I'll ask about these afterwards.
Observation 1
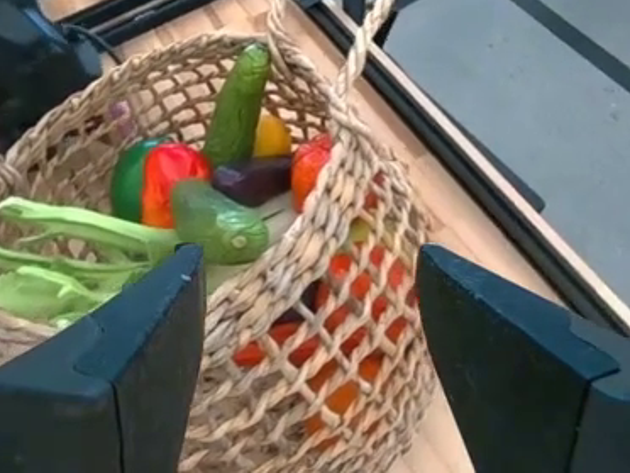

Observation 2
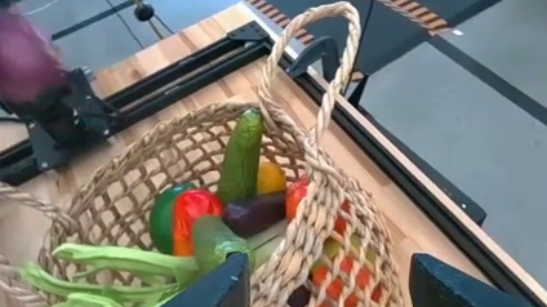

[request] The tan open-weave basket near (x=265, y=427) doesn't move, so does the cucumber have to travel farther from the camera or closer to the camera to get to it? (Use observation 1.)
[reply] Closer.
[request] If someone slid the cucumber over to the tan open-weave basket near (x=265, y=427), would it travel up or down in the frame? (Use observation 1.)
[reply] Down.
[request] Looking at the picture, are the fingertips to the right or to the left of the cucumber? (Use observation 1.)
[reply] Right.
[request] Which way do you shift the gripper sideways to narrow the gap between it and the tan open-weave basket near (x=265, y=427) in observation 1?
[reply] Left.
